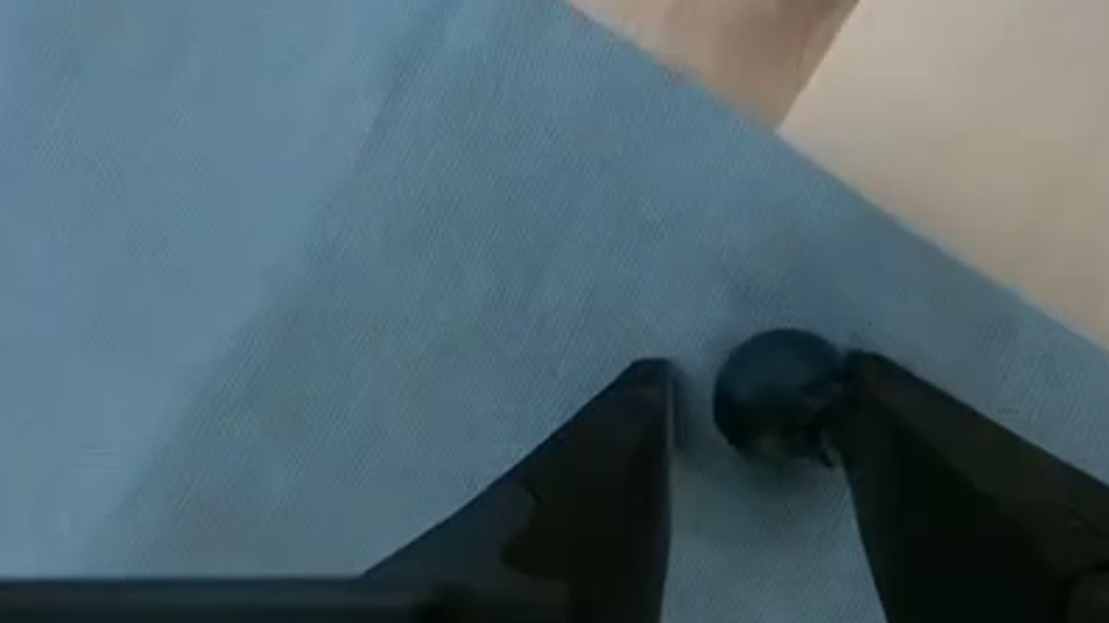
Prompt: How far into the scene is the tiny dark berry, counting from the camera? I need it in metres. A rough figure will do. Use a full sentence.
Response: The estimated depth of the tiny dark berry from the camera is 0.10 m.

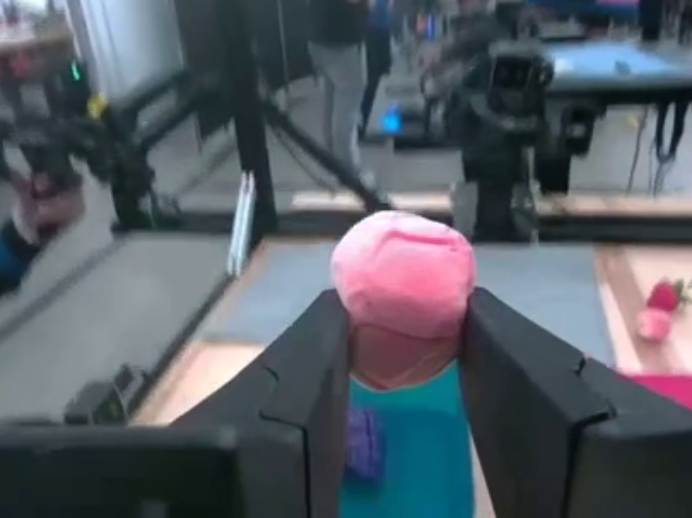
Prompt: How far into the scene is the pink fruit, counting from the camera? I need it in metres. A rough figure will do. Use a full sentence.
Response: The estimated depth of the pink fruit from the camera is 0.10 m.

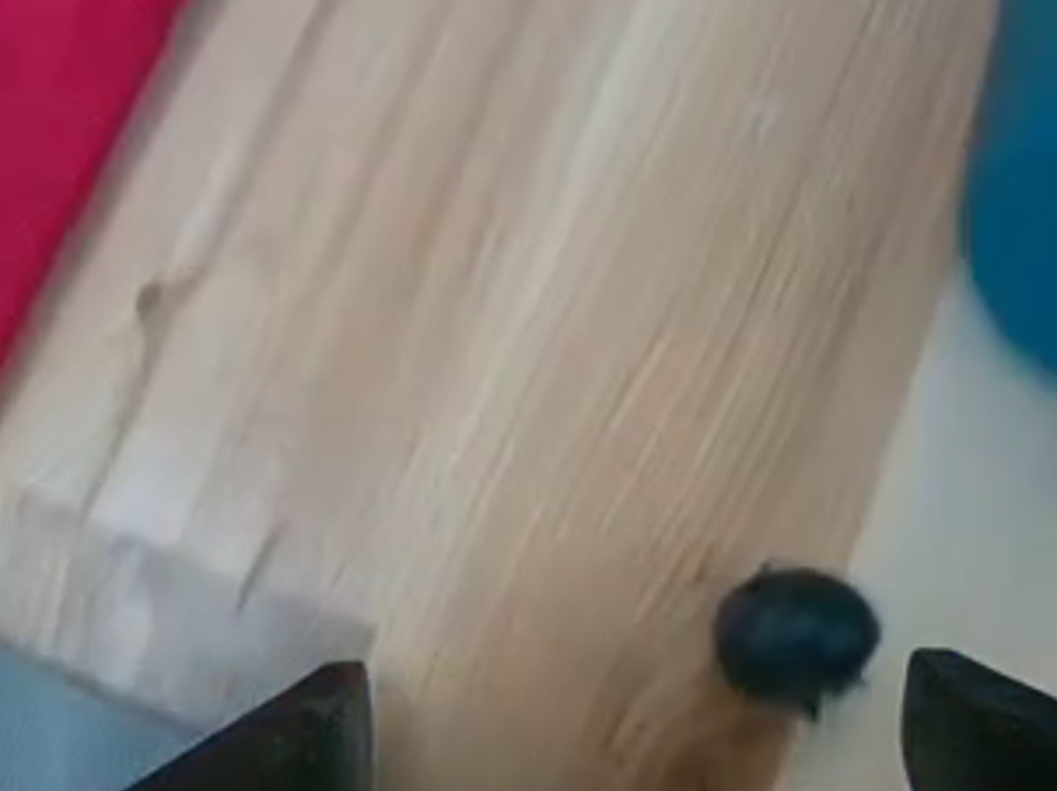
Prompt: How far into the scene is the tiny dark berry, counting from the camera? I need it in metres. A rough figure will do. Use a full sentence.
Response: The estimated depth of the tiny dark berry from the camera is 0.11 m.

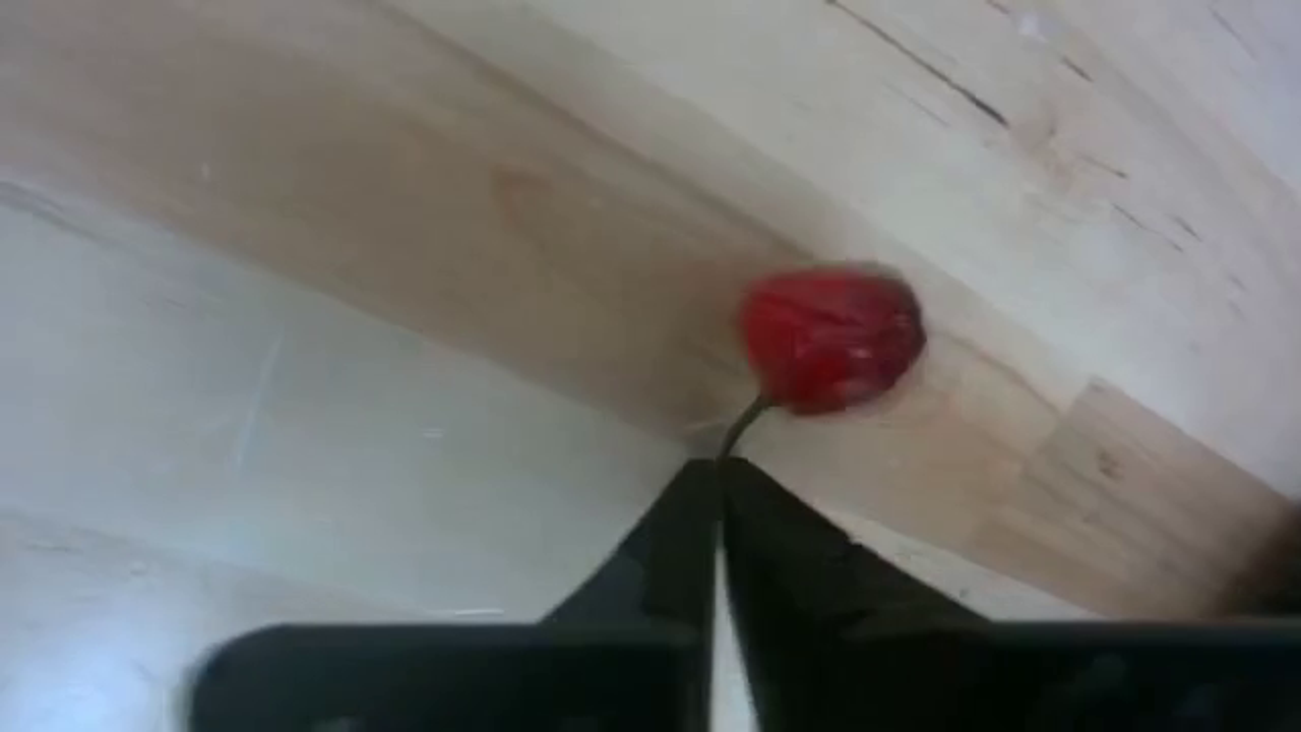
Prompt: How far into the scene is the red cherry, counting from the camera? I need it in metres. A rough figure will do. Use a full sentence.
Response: The estimated depth of the red cherry from the camera is 0.10 m.

